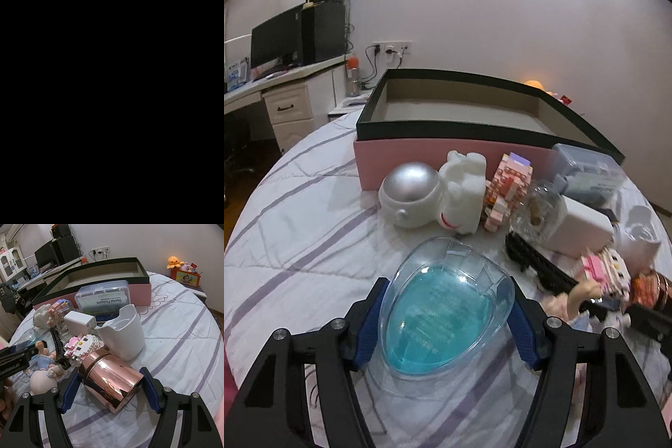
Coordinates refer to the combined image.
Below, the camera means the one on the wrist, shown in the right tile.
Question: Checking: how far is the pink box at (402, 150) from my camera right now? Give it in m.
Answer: 0.143

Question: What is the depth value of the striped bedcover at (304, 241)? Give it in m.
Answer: 0.122

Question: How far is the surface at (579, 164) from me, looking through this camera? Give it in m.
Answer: 0.138

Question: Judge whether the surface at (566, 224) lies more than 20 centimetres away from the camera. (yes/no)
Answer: No

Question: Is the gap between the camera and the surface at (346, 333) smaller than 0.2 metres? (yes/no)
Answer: Yes

